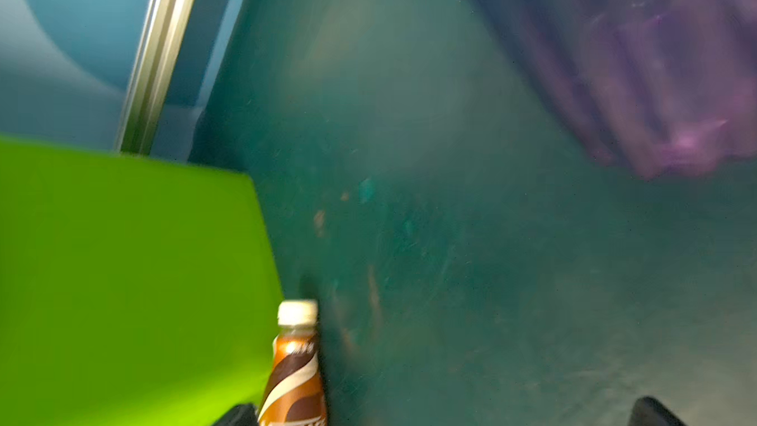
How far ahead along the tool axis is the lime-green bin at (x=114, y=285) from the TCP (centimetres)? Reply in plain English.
Only counting the approach direction, the lime-green bin at (x=114, y=285) is forward of the fingertip plane by 17.2 cm.
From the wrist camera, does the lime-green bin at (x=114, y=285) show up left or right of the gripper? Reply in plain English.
The lime-green bin at (x=114, y=285) is positioned to the gripper's left.
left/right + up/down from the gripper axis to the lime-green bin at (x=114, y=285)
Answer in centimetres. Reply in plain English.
To line the gripper up with the lime-green bin at (x=114, y=285) in its own frame, it should move 23.9 cm to the left and 9.0 cm down.
